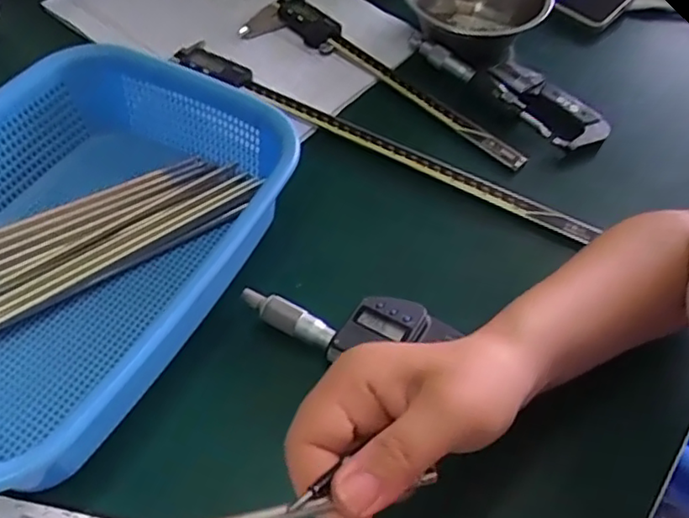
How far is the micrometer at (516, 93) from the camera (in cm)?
55.2
